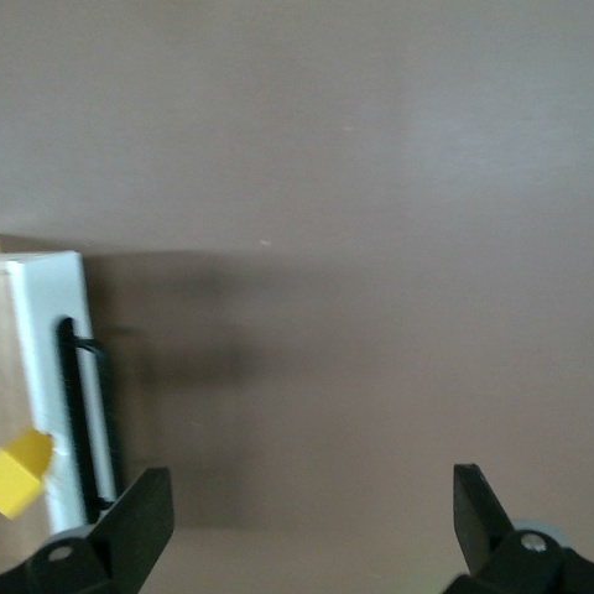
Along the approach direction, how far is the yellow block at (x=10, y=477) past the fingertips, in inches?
9.5 in

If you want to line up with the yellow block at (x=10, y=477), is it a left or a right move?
Left

